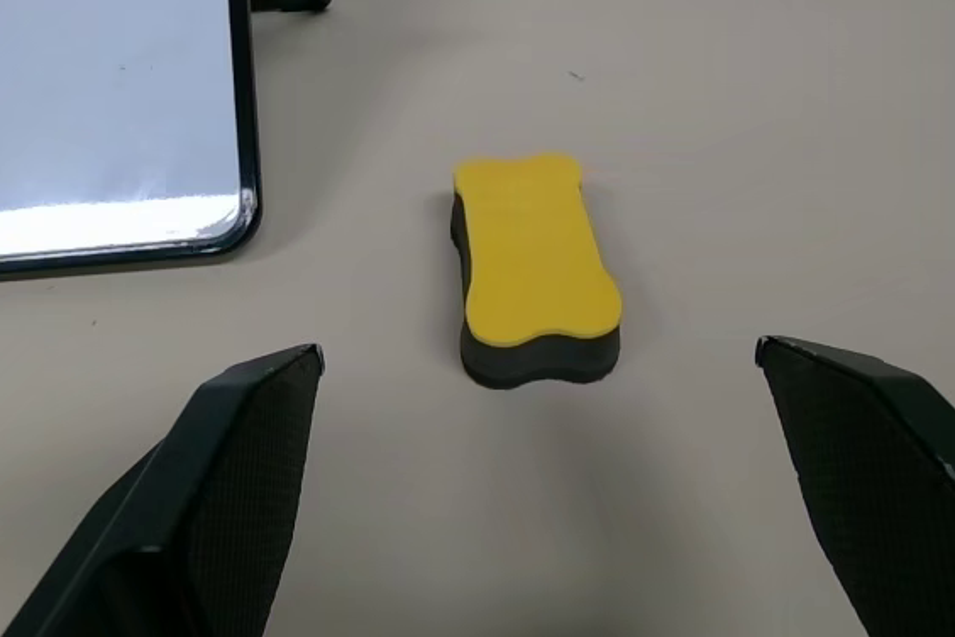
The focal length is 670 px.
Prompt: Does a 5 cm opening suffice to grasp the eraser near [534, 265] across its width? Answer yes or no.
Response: Yes

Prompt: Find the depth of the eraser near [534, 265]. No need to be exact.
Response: That's 16 cm.

